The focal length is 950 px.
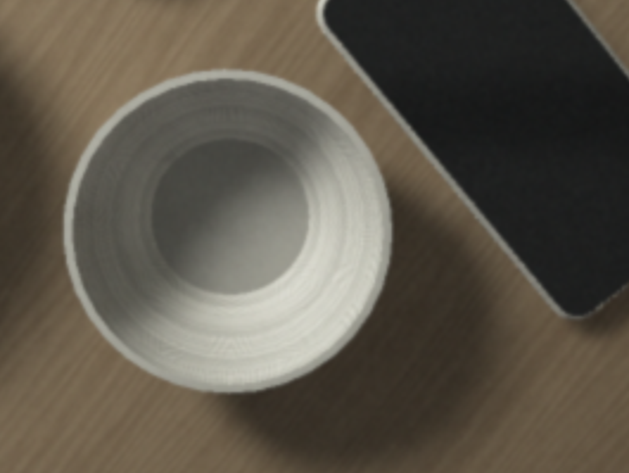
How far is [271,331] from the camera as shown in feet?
1.167

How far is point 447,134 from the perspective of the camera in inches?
13.85

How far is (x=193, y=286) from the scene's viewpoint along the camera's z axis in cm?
36.2

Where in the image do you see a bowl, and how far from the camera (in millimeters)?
(226, 231), 359 millimeters

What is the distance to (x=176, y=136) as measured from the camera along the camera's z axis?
0.346 metres

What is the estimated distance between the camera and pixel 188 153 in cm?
35.2

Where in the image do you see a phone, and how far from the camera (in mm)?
(518, 103), 351 mm
